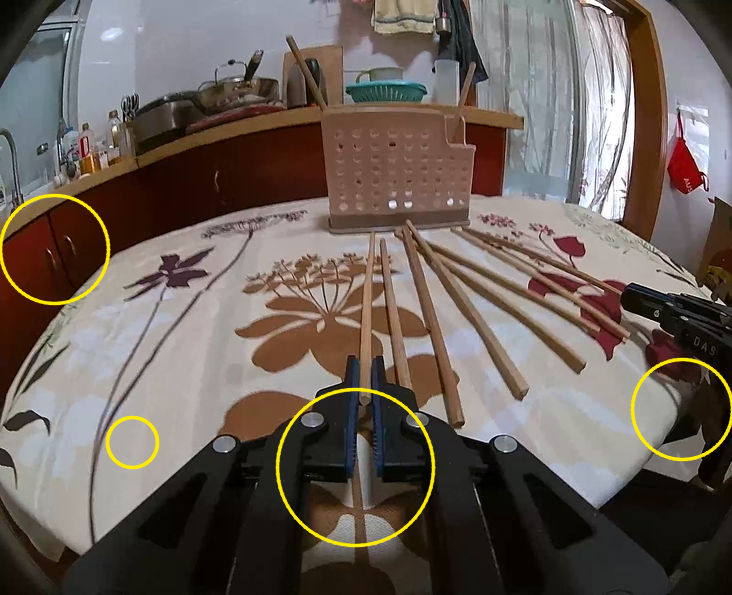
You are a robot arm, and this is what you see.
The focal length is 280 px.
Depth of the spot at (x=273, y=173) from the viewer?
0.659 meters
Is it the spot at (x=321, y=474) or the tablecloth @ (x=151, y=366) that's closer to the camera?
the spot at (x=321, y=474)
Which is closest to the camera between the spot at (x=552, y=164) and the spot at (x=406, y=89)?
the spot at (x=406, y=89)
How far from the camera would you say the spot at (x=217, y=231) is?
0.378 meters
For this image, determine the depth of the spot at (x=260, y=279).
0.249 meters
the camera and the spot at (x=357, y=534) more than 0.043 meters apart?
yep
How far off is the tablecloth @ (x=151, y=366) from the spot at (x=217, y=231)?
0.278 meters
